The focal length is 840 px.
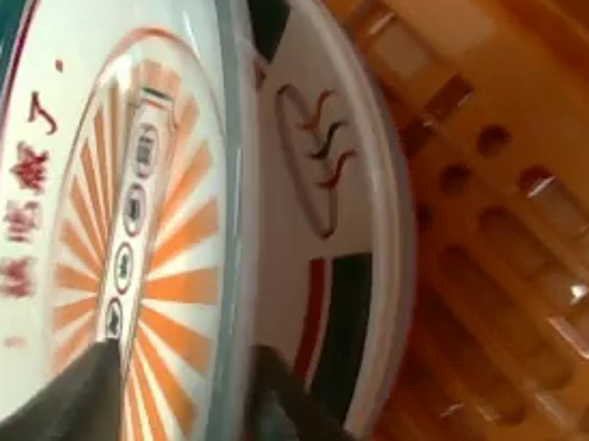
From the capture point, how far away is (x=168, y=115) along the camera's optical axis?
0.573ft

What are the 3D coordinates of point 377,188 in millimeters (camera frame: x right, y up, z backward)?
(20, 8, -208)

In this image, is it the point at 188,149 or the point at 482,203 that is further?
the point at 482,203

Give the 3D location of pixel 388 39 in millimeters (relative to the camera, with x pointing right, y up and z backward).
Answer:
(28, 55, -265)

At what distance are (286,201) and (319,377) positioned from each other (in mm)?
44

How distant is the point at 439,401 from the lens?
0.25 m

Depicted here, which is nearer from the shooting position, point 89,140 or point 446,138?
point 89,140

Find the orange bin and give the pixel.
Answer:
(562, 3)

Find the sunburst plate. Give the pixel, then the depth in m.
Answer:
(106, 175), 0.200 m

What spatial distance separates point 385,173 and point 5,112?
0.11 m

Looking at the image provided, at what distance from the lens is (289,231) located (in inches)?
8.22

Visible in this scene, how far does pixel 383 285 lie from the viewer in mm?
209

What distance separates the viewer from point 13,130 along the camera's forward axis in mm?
241

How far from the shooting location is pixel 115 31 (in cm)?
19.9

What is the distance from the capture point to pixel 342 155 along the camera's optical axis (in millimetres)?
209

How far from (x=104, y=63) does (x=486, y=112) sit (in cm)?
11.2

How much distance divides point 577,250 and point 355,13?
99mm

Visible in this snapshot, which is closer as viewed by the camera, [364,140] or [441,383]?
[364,140]

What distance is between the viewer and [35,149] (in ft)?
0.77
